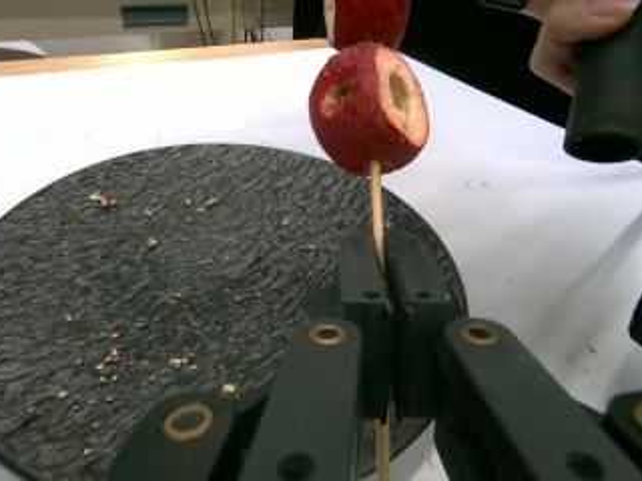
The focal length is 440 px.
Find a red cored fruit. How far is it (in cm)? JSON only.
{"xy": [360, 21], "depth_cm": 11.1}
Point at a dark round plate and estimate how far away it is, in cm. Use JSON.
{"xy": [131, 303], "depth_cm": 18.1}
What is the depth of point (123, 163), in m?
0.240
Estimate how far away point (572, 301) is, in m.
0.241
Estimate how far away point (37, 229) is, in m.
0.193
